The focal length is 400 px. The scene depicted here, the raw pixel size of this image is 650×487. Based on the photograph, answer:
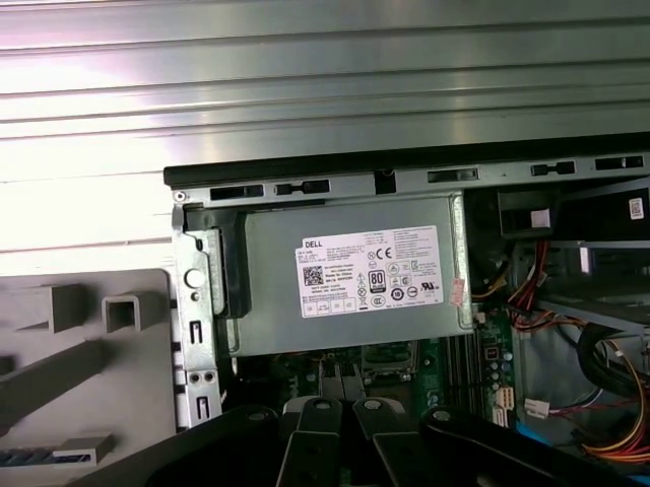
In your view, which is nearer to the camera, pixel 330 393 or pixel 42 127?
pixel 330 393

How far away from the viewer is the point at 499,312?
1.198 ft

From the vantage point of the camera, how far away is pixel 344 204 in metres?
0.216

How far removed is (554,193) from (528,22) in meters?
0.249

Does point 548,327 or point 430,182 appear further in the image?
point 548,327

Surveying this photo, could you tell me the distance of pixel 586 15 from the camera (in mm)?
380

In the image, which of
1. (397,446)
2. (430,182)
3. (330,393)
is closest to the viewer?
(397,446)

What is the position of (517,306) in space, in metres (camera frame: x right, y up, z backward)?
(0.160, -0.046, -0.330)

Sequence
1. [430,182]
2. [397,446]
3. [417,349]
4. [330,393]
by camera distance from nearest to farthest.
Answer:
[397,446] < [330,393] < [430,182] < [417,349]

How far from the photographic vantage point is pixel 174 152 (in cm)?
36.8

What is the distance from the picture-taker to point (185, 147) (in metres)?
0.369

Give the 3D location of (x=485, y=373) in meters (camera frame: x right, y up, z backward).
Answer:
(0.147, -0.111, -0.361)

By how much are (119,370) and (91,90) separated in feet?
0.847

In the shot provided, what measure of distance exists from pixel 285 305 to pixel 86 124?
11.31 inches

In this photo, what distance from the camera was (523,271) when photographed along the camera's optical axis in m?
0.372

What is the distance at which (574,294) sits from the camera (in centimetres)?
33.8

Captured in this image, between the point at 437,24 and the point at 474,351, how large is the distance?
12.01 inches

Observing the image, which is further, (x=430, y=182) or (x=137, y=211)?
(x=137, y=211)

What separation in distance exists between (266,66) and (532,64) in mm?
252

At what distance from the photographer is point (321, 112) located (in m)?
0.372

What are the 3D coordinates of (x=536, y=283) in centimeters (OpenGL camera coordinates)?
(17.3, -2.6, -32.4)

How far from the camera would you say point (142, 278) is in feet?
1.199

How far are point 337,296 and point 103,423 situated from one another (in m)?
0.287
